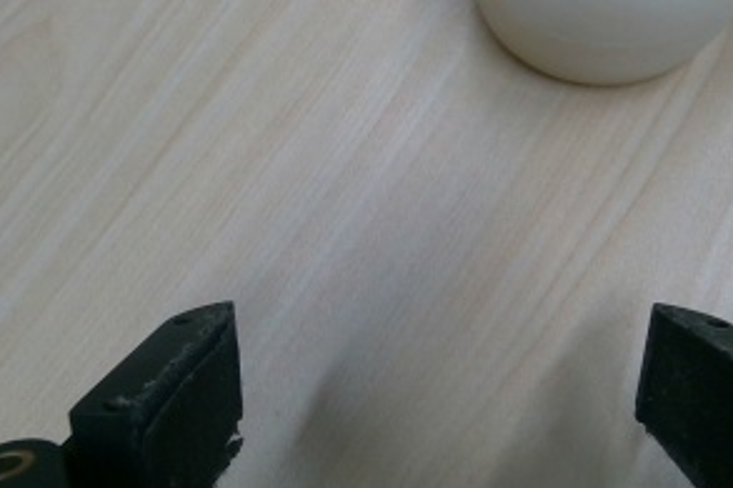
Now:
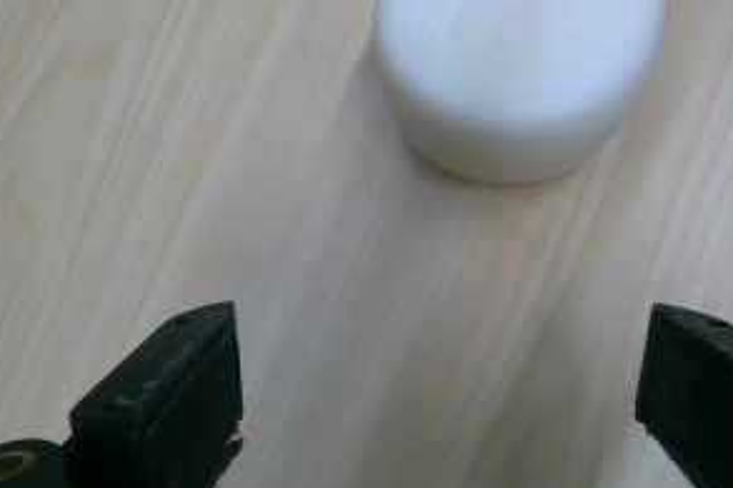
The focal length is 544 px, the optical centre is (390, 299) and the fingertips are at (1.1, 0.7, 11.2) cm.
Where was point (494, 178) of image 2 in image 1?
[573, 74]
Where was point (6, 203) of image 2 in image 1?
[36, 40]
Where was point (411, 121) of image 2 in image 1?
out of view
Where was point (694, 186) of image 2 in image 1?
out of view
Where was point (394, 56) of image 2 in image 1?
out of view
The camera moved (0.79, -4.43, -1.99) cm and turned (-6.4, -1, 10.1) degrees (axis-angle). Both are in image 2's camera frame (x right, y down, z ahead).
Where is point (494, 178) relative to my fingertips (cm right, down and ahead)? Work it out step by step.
In image 1: (573, 74)
Lens distortion: small
Corrected for the turn = (573, 74) rotated by (6.4, 1, -10.1) degrees = (544, -34)
Shift in y = -34 - 178 = -212 px
Pixels from centre = -34 - 299 = -333 px
Depth = (focal length × move down - pixels from centre × move ahead) / shift = (544 × (-4.43) - (-333) × (-1.99)) / (-212) = (-2409.92 - 662.67) / (-212) = -3072.59 / (-212) = 14.5 cm
Right of the camera = (x - centre x) × depth / focal length = (494 - 390) × 14.5 / 544 = 2.8 cm
Down from the camera = (y - centre y) × depth / focal length = (178 - 299) × 14.5 / 544 = -3.2 cm
From the fingertips = (right, down, depth) - fingertips = (2.8, -3.2, 14.5) - (1.1, 0.7, 11.2) = (1.7, -3.9, 3.3) cm
Is that point where the fingertips would close? no
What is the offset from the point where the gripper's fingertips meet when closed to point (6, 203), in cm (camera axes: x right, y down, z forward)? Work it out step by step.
In image 1: (36, 40)
Lens distortion: small
Corrected for the turn = (36, 40) rotated by (6.4, 1, -10.1) degrees = (-17, 35)
Shift in y = 35 - 203 = -168 px
Pixels from centre = 35 - 299 = -264 px
Depth = (focal length × move down - pixels from centre × move ahead) / shift = (544 × (-4.43) - (-264) × (-1.99)) / (-168) = (-2409.92 - 525.36) / (-168) = -2935.28 / (-168) = 17.5 cm
Right of the camera = (x - centre x) × depth / focal length = (6 - 390) × 17.5 / 544 = -12.4 cm
Down from the camera = (y - centre y) × depth / focal length = (203 - 299) × 17.5 / 544 = -3.1 cm
From the fingertips = (right, down, depth) - fingertips = (-12.4, -3.1, 17.5) - (1.1, 0.7, 11.2) = (-13.5, -3.8, 6.3) cm
Is that point where the fingertips would close? no
